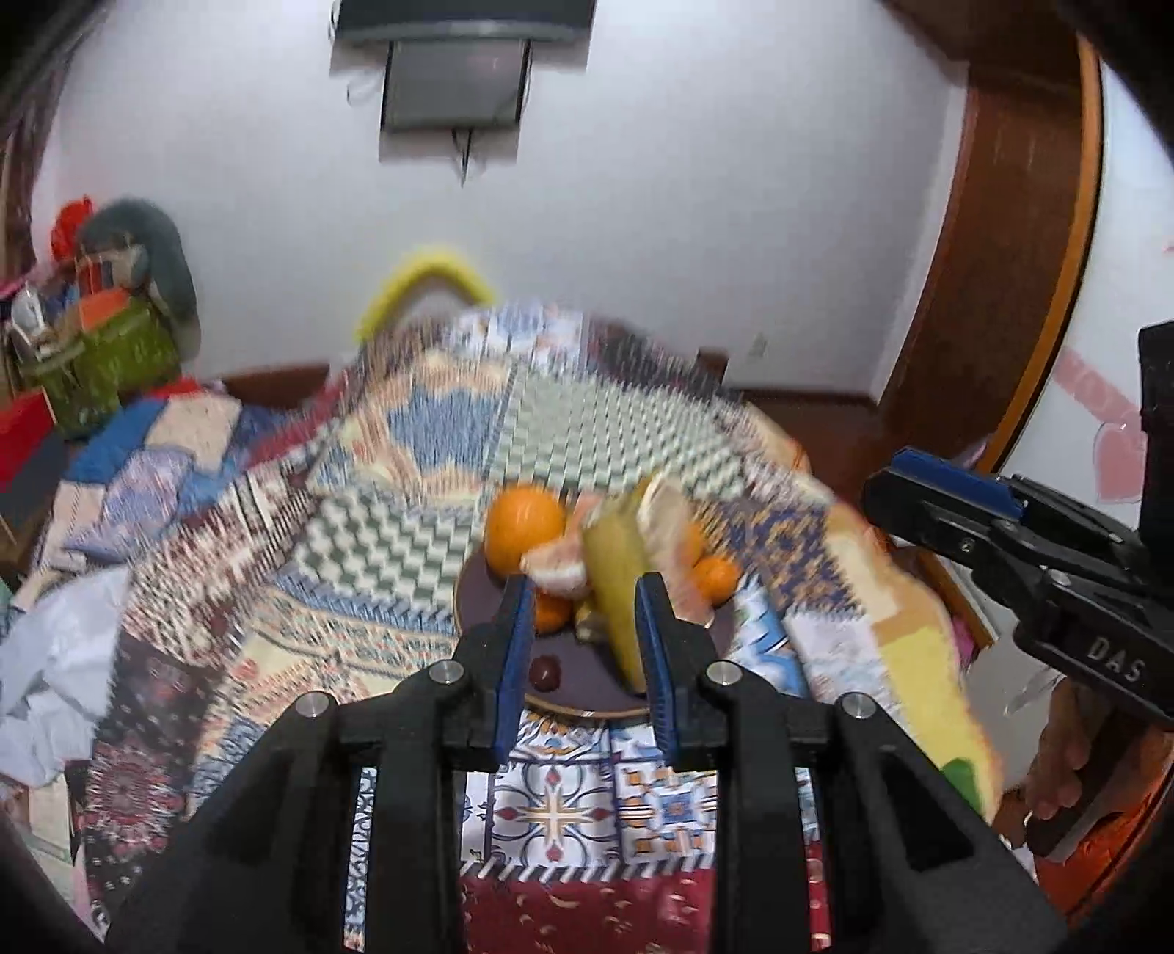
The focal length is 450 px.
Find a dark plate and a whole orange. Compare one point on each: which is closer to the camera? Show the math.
Dark plate: pixel (593, 690), depth ≈ 24.6 cm
Whole orange: pixel (523, 518), depth ≈ 29.0 cm
Depths: 24.6 < 29.0
Closer: dark plate
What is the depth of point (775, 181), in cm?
126.6
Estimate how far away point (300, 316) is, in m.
1.192
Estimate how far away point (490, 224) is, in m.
1.203
